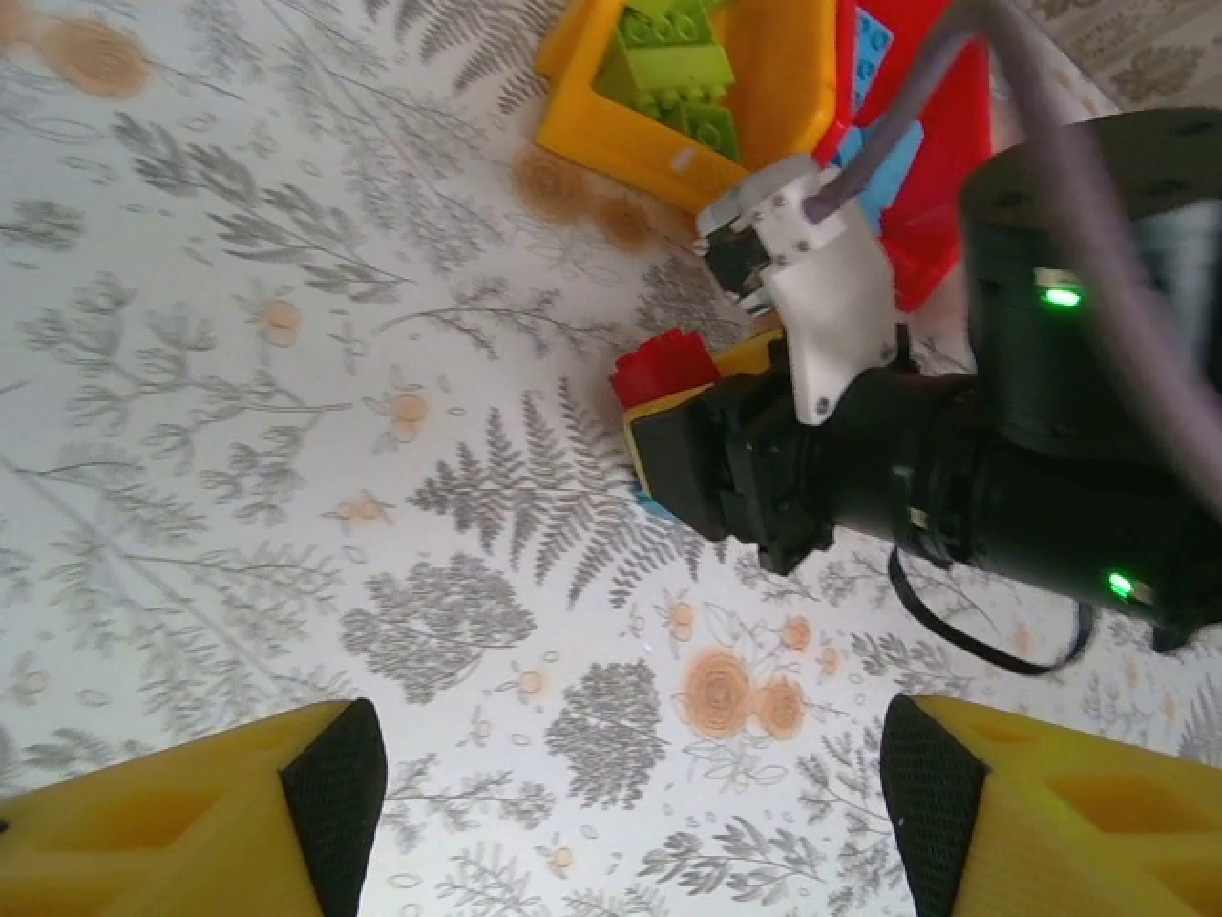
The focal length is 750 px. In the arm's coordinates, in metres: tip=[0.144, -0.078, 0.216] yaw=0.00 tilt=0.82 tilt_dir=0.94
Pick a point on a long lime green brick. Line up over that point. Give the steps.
Long lime green brick: at (707, 123)
Spot straight below the gripper: (322, 648)
Gap right in the image ≈ 0.163 m
Gap up in the image ≈ 0.248 m
Image right, in the arm's axes = (cos(yaw), sin(yaw)) = (cos(0.00), sin(0.00)) = (1.000, 0.000)
Image up, in the arm's axes = (-sin(yaw), cos(yaw)) = (0.000, 1.000)
Move = gap right · image right + gap up · image up = 0.163 · (1.000, 0.000) + 0.248 · (0.000, 1.000) = (0.163, 0.248) m
Goal = tip + move = (0.144, -0.078) + (0.163, 0.248) = (0.307, 0.170) m
Distance to move = √(0.163² + 0.248²) = 0.297 m
Lined up already (within 0.02 m)? 0.297 ≥ 0.02, so no
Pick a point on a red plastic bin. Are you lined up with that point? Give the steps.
Red plastic bin: at (923, 218)
Spot straight below the gripper: (322, 648)
Gap right in the image ≈ 0.306 m
Gap up in the image ≈ 0.227 m
Image right, in the arm's axes = (cos(yaw), sin(yaw)) = (cos(0.00), sin(0.00)) = (1.000, 0.000)
Image up, in the arm's axes = (-sin(yaw), cos(yaw)) = (0.000, 1.000)
Move = gap right · image right + gap up · image up = 0.306 · (1.000, 0.000) + 0.227 · (0.000, 1.000) = (0.306, 0.227) m
Goal = tip + move = (0.144, -0.078) + (0.306, 0.227) = (0.450, 0.149) m
Distance to move = √(0.306² + 0.227²) = 0.381 m
Lined up (within 0.02 m)? 0.381 ≥ 0.02, so no
